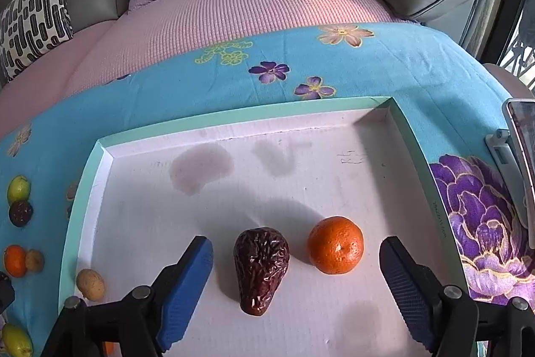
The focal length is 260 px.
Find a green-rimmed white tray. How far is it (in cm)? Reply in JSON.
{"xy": [414, 151], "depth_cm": 18.8}
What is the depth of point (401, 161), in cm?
20.3
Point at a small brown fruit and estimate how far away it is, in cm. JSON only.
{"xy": [89, 285], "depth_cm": 13.8}
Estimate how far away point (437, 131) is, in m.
0.223
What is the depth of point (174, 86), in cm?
28.9
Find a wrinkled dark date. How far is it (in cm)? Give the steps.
Location: (261, 266)
Opposite edges: (236, 274), (288, 268)
Apparent size = sqrt((288 - 236)^2 + (274 - 268)^2) = 52 px
Physical size ≈ 3.1 cm
Distance = focal length * physical size / apparent size = 260 * 3.1 / 52 = 15.5 cm
